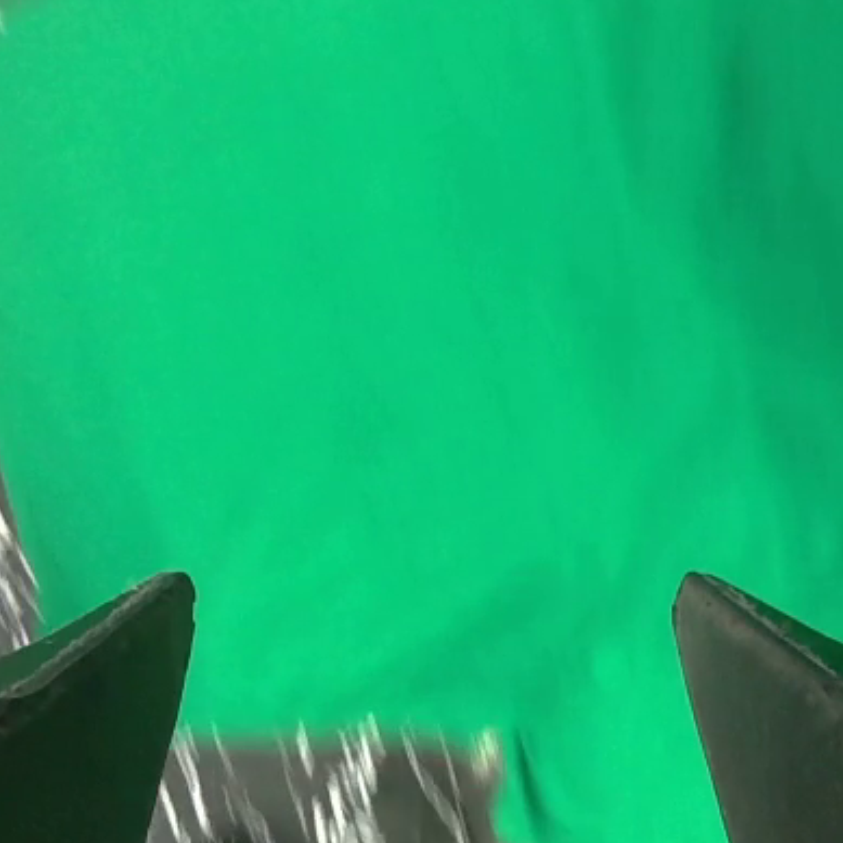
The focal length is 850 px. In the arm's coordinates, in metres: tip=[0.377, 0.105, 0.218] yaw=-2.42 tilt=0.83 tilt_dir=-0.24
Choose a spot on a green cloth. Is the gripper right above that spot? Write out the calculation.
Green cloth: pixel (436, 304)
Going straight down, the gripper lands at: (727, 433)
Error right in the picture ≈ -0.126 m
Error up in the picture ≈ 0.048 m
Picture right, in the arm's axes = (cos(yaw), sin(yaw)) = (cos(-2.42), sin(-2.42)) = (-0.751, -0.661)
Picture up, in the arm's axes = (-sin(yaw), cos(yaw)) = (0.661, -0.751)
Move = error right · picture right + error up · picture up = -0.126 · (-0.751, -0.661) + 0.048 · (0.661, -0.751) = (0.126, 0.047) m
Goal = tip + move = (0.377, 0.105) + (0.126, 0.047) = (0.503, 0.152) m
Distance to move = √(0.126² + 0.047²) = 0.134 m
Lined up (within 0.02 m)? 0.134 ≥ 0.02, so no
